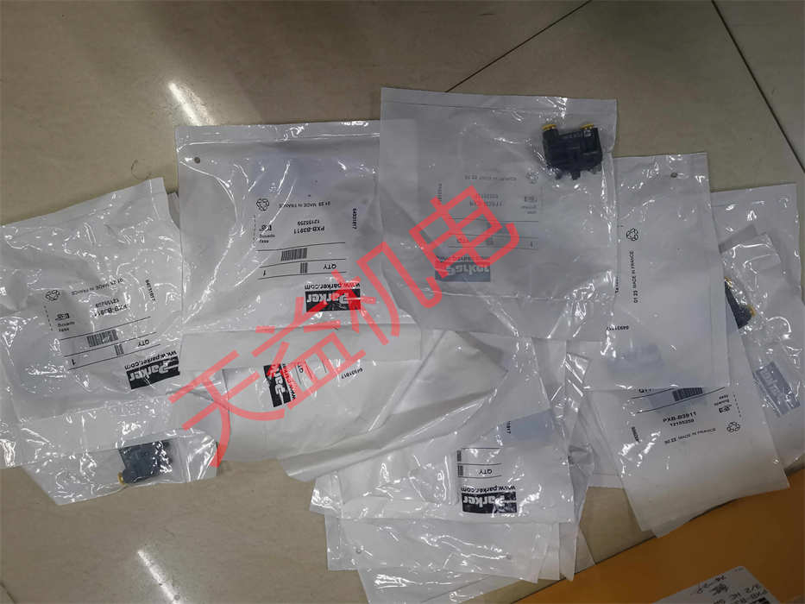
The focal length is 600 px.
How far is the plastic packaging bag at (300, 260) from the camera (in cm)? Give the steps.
Endpoints: (291, 124), (291, 360)
Actual span ≈ 15.3 cm
Apparent span = 360 - 124 = 236 px
Distance = focal length × actual span / apparent span = 600 × 15.3 / 236 = 38.9 cm
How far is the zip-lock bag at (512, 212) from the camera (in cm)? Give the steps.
Endpoints: (498, 95), (498, 333)
Actual span ≈ 15.3 cm
Apparent span = 333 - 95 = 238 px
Distance = focal length × actual span / apparent span = 600 × 15.3 / 238 = 38.6 cm
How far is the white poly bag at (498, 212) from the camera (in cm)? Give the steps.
Endpoints: (498, 95), (498, 333)
Actual span ≈ 15.3 cm
Apparent span = 333 - 95 = 238 px
Distance = focal length × actual span / apparent span = 600 × 15.3 / 238 = 38.6 cm
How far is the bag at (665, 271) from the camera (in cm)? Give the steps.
Endpoints: (655, 156), (653, 390)
Actual span ≈ 15.2 cm
Apparent span = √((655 - 653)² + (390 - 156)²) = 234 px
Distance = focal length × actual span / apparent span = 600 × 15.2 / 234 = 39.0 cm
